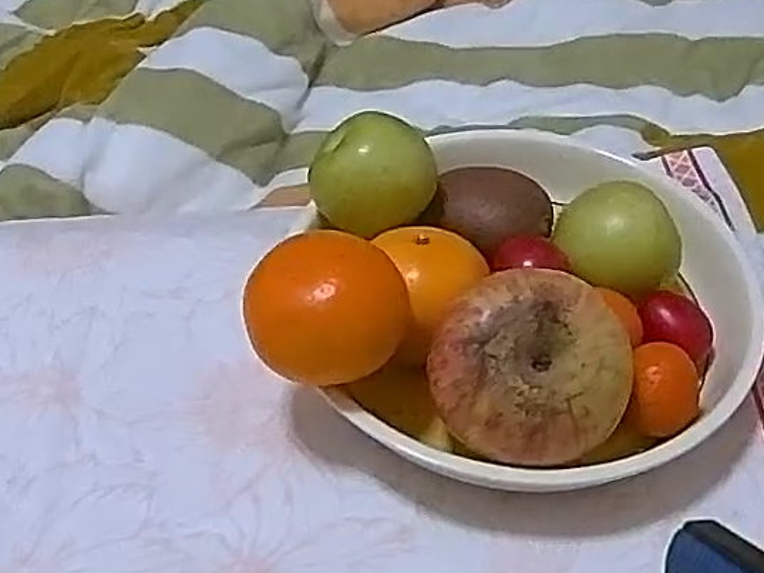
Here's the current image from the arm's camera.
Scanning the photo from its left edge to its right, does the centre come before or after the blotchy red apple?
before

If you slide a card upward over the picture from the bottom, which of the kiwi or the blotchy red apple disappears sooner?
the blotchy red apple

